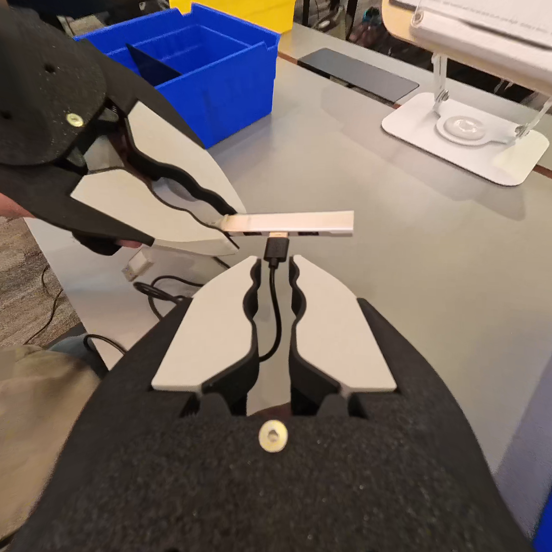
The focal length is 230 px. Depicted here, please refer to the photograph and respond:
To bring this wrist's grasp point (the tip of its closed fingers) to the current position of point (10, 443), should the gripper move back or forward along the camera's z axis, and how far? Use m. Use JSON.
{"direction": "forward", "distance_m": 0.062}

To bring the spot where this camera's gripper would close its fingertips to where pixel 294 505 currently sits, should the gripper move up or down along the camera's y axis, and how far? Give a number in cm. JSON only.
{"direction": "down", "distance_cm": 4.9}

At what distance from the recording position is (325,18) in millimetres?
2198

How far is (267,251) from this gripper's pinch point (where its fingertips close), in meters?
0.007

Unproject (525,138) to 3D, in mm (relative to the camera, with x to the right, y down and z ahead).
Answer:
(402, -222, 373)

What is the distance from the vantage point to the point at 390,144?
37.6 centimetres

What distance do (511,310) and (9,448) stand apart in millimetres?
494

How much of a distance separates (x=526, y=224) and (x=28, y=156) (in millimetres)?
469

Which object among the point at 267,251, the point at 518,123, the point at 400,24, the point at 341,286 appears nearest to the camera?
the point at 341,286

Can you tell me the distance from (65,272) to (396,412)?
34.3cm

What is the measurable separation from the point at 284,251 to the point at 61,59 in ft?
0.460

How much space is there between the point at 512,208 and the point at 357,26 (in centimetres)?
302.3

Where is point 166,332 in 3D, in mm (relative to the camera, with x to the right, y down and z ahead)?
(-37, 19, 78)

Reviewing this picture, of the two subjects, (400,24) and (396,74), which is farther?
(396,74)

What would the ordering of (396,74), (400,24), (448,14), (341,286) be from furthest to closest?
(396,74) > (400,24) > (448,14) > (341,286)

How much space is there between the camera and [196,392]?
62 millimetres

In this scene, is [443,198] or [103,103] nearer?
[103,103]

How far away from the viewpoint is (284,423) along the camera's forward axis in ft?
0.168

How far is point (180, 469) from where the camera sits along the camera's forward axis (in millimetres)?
44

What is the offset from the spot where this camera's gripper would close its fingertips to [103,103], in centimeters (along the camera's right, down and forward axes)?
(-8.7, -7.8, -2.5)

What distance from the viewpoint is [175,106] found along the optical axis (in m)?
0.289

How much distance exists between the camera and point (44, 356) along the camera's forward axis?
0.985ft

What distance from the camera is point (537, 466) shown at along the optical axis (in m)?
0.180

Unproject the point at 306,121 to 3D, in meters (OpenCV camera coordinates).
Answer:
(0.054, -0.272, 0.409)

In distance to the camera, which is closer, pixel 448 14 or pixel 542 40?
pixel 542 40

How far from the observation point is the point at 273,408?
200 millimetres

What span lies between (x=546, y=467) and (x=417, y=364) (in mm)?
235
